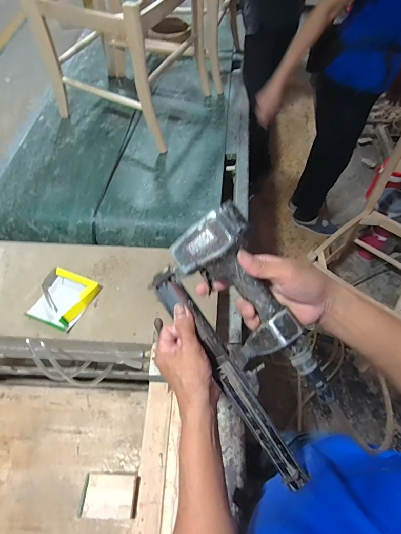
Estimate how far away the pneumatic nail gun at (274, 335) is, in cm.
43.8
